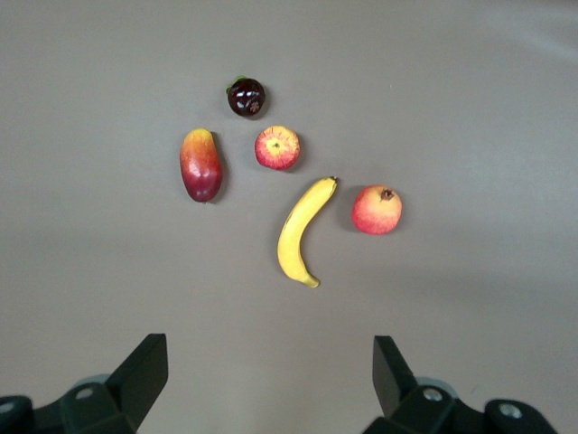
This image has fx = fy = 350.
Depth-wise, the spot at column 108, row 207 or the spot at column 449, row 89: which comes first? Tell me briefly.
That would be the spot at column 449, row 89.

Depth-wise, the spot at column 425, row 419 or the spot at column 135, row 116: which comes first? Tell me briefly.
That would be the spot at column 425, row 419.

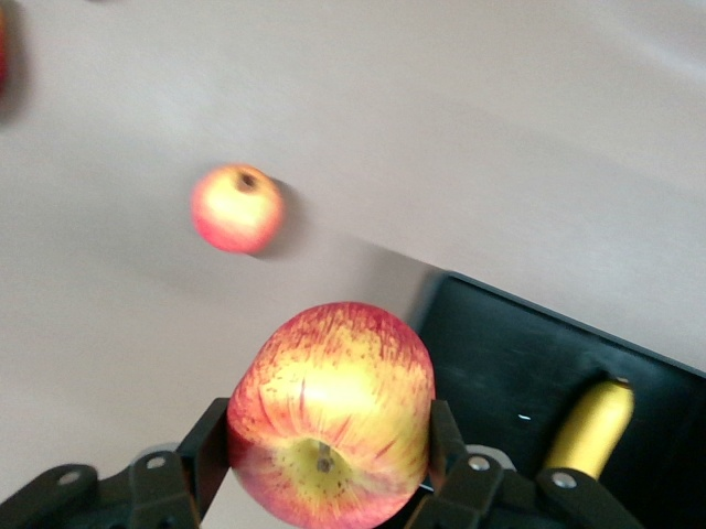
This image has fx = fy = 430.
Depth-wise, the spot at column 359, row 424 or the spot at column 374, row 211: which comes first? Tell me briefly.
That would be the spot at column 359, row 424.

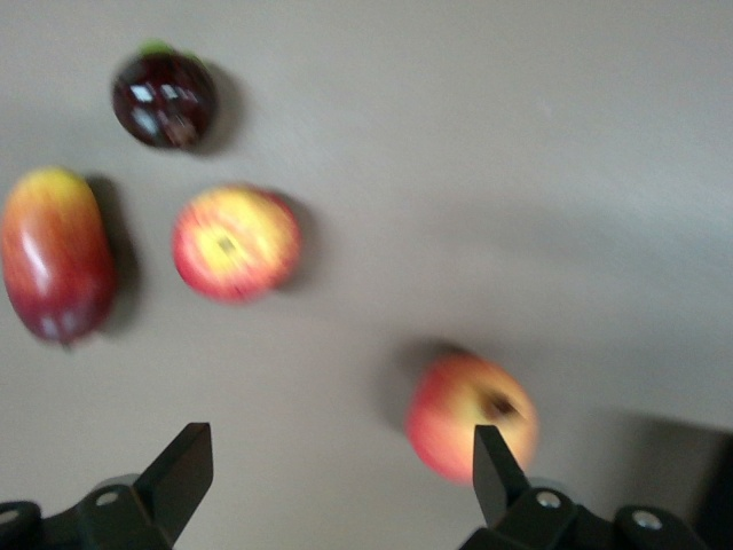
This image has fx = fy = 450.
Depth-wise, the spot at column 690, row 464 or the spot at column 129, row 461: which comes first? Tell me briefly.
That would be the spot at column 690, row 464.

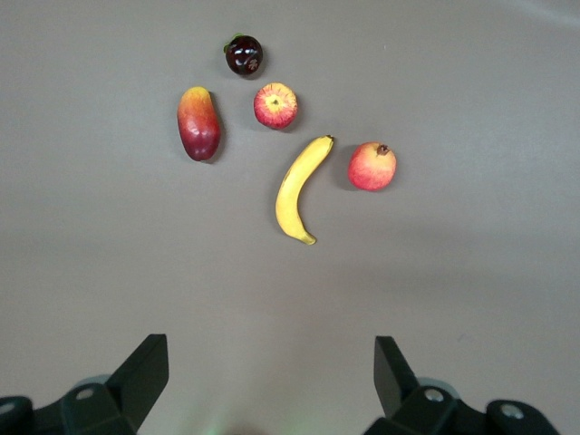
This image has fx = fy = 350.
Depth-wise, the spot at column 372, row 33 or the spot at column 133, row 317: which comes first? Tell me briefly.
That would be the spot at column 372, row 33.

